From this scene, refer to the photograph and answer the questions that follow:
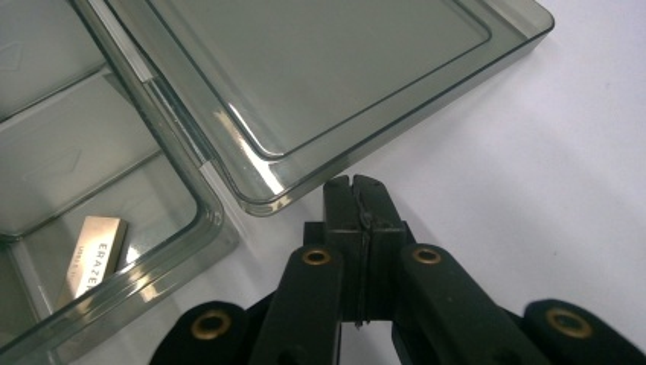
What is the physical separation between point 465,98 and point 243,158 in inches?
3.48

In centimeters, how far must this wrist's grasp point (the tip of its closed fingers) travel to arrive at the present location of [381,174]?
1.7

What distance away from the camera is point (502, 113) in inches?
4.99

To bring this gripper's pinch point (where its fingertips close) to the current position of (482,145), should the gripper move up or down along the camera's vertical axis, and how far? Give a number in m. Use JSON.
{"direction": "up", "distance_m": 0.020}

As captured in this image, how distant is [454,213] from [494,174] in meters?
0.022

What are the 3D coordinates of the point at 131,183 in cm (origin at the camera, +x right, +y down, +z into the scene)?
(-6.8, 0.0, 11.7)

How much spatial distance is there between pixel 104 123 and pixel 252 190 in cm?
6.5

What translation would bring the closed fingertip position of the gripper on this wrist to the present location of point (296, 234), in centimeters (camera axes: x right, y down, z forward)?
(-1.8, 1.2, 0.1)

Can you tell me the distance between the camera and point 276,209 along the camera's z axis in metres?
0.114

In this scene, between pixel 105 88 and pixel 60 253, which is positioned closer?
pixel 60 253

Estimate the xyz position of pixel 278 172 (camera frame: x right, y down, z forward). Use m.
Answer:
(-0.015, -0.003, 0.115)

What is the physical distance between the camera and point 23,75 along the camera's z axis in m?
0.118

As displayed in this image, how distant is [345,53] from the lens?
0.447 ft

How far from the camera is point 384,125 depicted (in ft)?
0.403

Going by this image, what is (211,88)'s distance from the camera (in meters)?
0.127

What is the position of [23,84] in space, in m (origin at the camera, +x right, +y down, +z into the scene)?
(-0.109, -0.036, 0.120)

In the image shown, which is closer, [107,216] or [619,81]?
[107,216]

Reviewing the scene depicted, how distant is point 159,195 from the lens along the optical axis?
0.115 metres

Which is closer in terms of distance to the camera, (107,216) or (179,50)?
(107,216)

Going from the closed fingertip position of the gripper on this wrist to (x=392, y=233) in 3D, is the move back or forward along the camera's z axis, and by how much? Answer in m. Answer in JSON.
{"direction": "back", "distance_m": 0.037}

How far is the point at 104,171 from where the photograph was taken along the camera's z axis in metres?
0.116

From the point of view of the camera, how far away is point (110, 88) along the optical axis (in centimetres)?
13.0

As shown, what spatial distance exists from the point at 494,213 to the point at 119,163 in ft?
0.435

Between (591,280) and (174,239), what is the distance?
125 mm

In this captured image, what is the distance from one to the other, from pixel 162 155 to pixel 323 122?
6.0 centimetres
